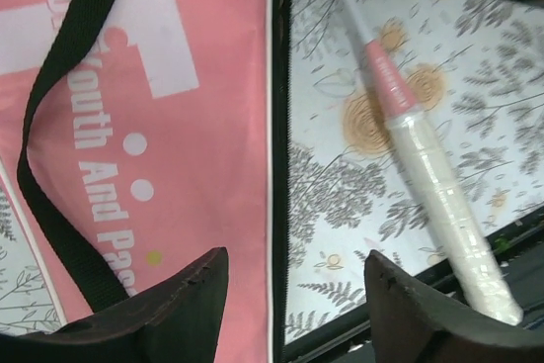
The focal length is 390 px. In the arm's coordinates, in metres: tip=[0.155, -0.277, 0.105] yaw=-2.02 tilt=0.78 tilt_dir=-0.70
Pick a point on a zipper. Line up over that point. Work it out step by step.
Zipper: at (281, 1)
Spot straight below the gripper: (266, 228)
Gap right in the image ~ 0.009 m
Gap up in the image ~ 0.126 m
Image right, in the arm's axes = (cos(yaw), sin(yaw)) = (cos(-2.02), sin(-2.02)) = (-0.434, -0.901)
Image up, in the arm's axes = (-sin(yaw), cos(yaw)) = (0.901, -0.434)
Move = gap right * image right + gap up * image up = 0.009 * (-0.434, -0.901) + 0.126 * (0.901, -0.434) = (0.110, -0.063) m
Goal = tip + move = (0.155, -0.277) + (0.110, -0.063) = (0.265, -0.340) m
Length of the move = sqrt(0.110**2 + (-0.063)**2) = 0.127 m
Lined up to begin with (within 0.02 m)? 0.127 >= 0.02, so no
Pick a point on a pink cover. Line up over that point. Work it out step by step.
Pink cover: at (150, 140)
Spot straight below the gripper: (266, 228)
Gap right in the image ~ -0.061 m
Gap up in the image ~ 0.047 m
Image right, in the arm's axes = (cos(yaw), sin(yaw)) = (cos(-2.02), sin(-2.02)) = (-0.434, -0.901)
Image up, in the arm's axes = (-sin(yaw), cos(yaw)) = (0.901, -0.434)
Move = gap right * image right + gap up * image up = -0.061 * (-0.434, -0.901) + 0.047 * (0.901, -0.434) = (0.069, 0.035) m
Goal = tip + move = (0.155, -0.277) + (0.069, 0.035) = (0.224, -0.242) m
Length of the move = sqrt(0.069**2 + 0.035**2) = 0.077 m
Lined up to begin with (within 0.02 m)? 0.077 >= 0.02, so no
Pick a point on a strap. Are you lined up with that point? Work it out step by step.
Strap: at (97, 281)
Spot straight below the gripper: (266, 228)
Gap right in the image ~ -0.092 m
Gap up in the image ~ -0.029 m
Image right, in the arm's axes = (cos(yaw), sin(yaw)) = (cos(-2.02), sin(-2.02)) = (-0.434, -0.901)
Image up, in the arm's axes = (-sin(yaw), cos(yaw)) = (0.901, -0.434)
Move = gap right * image right + gap up * image up = -0.092 * (-0.434, -0.901) + (-0.029) * (0.901, -0.434) = (0.014, 0.095) m
Goal = tip + move = (0.155, -0.277) + (0.014, 0.095) = (0.169, -0.182) m
Length of the move = sqrt(0.014**2 + 0.095**2) = 0.096 m
Lined up (within 0.02 m)? 0.096 >= 0.02, so no
